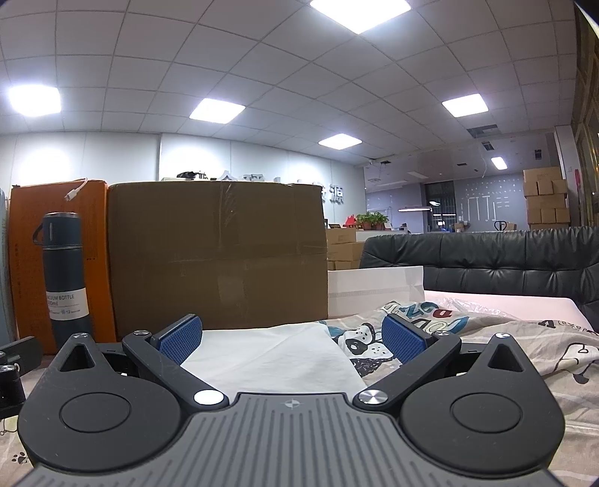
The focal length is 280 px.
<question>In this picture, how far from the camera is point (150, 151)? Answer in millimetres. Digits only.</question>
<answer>3321</answer>
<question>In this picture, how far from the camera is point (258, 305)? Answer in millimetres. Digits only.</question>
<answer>391</answer>
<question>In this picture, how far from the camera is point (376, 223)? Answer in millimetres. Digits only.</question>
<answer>3408</answer>
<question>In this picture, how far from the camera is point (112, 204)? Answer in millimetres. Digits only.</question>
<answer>311</answer>
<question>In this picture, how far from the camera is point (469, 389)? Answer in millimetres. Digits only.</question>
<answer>53</answer>
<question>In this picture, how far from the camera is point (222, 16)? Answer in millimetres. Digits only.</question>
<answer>1505</answer>
